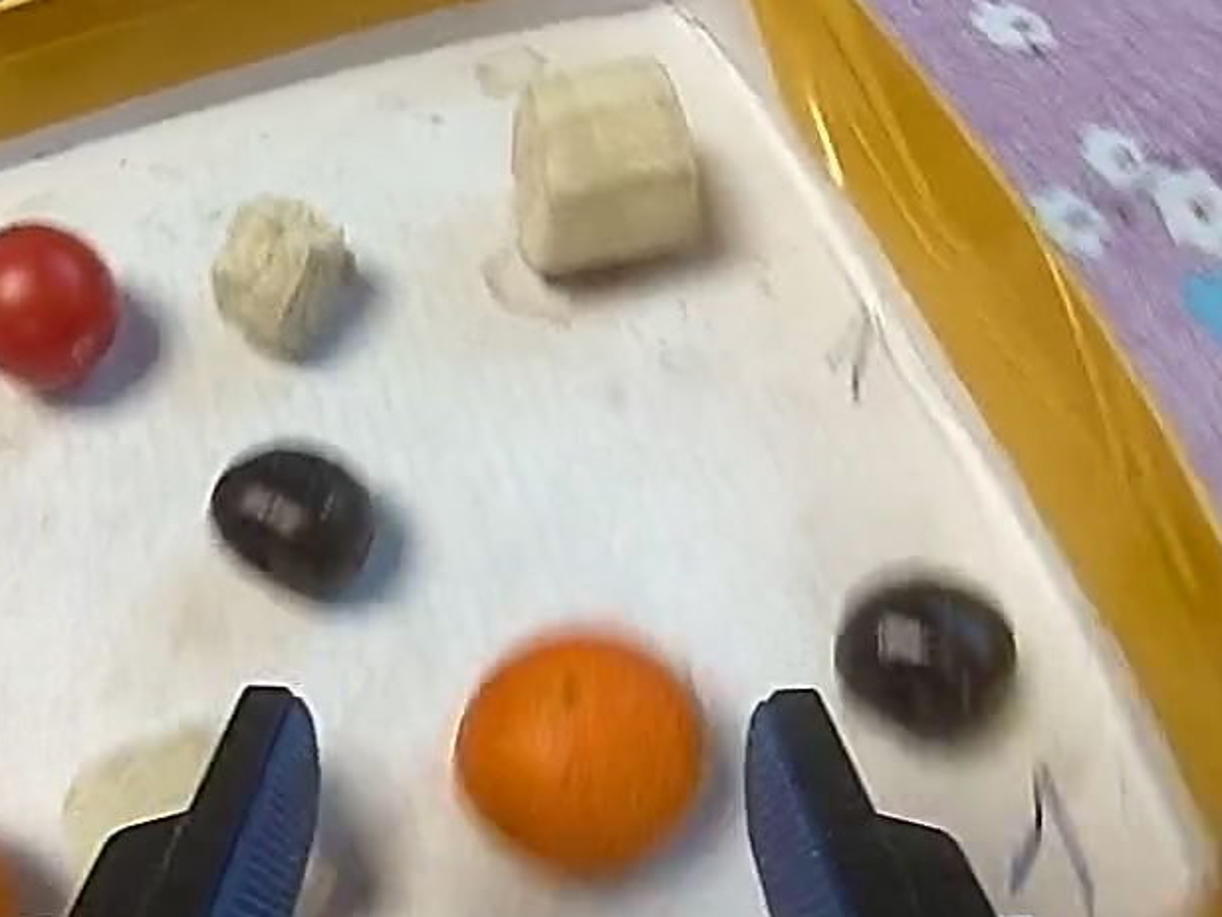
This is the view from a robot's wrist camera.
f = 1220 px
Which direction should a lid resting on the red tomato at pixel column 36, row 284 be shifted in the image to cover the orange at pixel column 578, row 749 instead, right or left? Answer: Right
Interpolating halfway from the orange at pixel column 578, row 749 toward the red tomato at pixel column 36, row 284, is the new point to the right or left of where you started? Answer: Left
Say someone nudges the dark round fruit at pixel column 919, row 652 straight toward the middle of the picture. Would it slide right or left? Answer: Left
